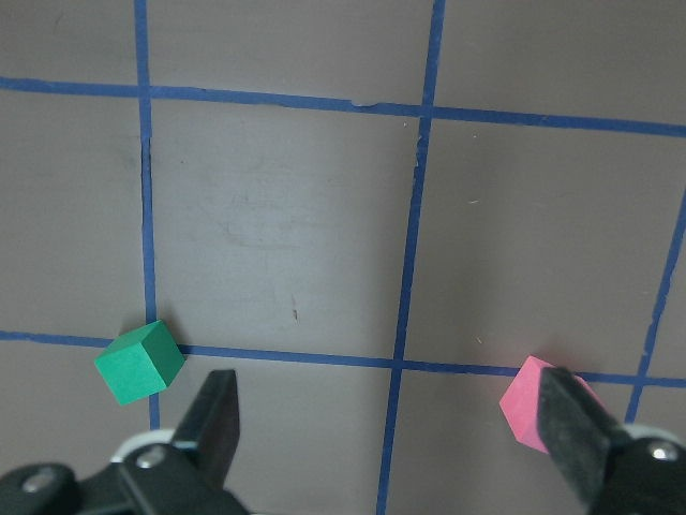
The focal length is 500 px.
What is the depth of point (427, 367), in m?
0.489
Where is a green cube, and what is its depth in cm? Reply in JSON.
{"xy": [137, 362], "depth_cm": 43.5}
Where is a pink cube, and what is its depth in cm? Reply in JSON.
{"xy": [524, 399], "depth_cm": 45.4}
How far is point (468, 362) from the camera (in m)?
0.487
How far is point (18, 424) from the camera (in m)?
0.510
